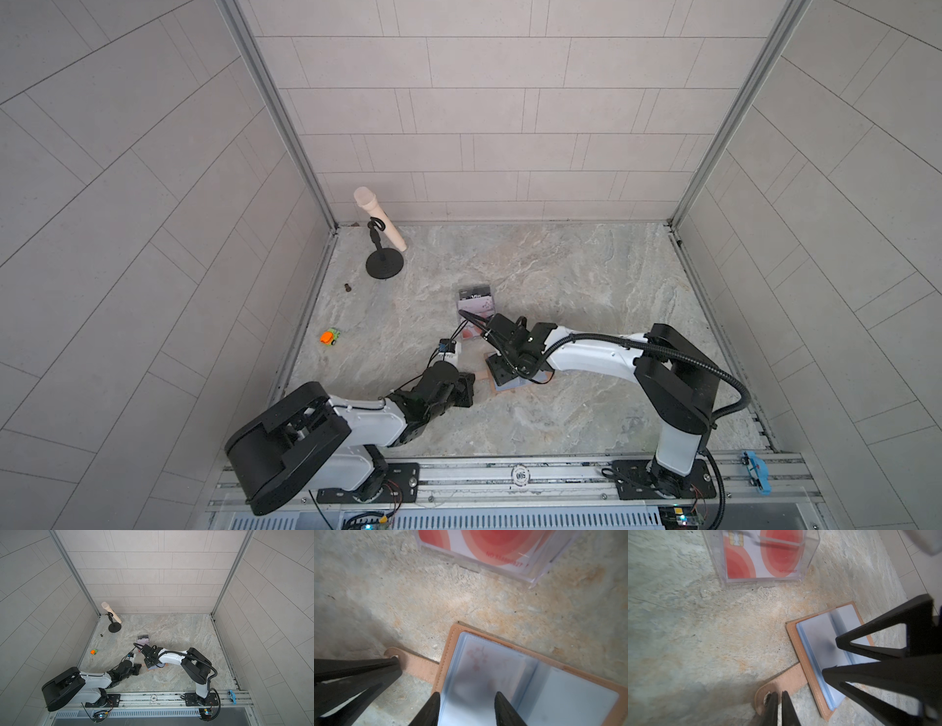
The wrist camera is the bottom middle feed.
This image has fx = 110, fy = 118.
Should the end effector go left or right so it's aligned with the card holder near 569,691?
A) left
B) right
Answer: B
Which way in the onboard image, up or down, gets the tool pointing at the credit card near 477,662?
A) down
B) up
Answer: B
